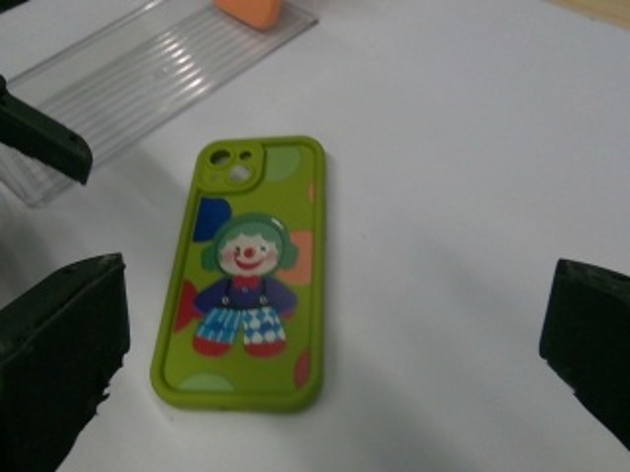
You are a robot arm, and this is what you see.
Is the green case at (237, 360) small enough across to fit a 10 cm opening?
Yep.
